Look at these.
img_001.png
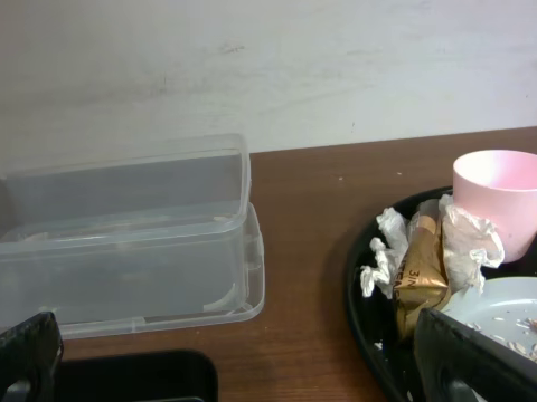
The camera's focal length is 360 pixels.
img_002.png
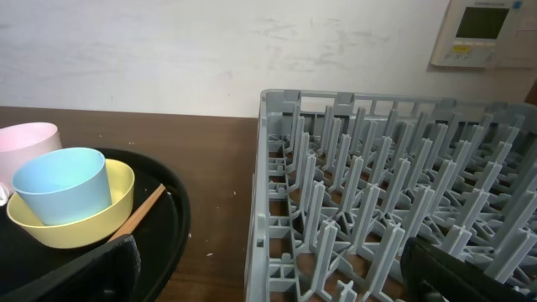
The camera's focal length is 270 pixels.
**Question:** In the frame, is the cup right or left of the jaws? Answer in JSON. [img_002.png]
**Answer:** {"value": "left"}

